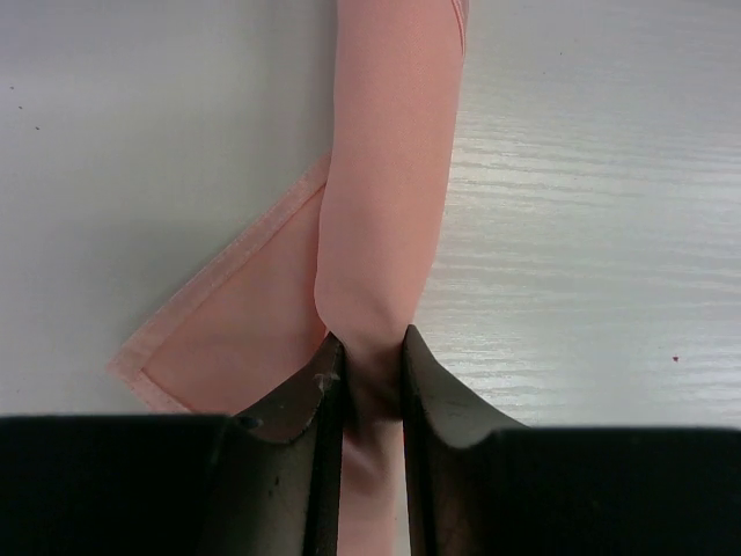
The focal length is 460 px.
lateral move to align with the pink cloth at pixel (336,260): left: 1.0 cm
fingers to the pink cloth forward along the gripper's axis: 1.0 cm
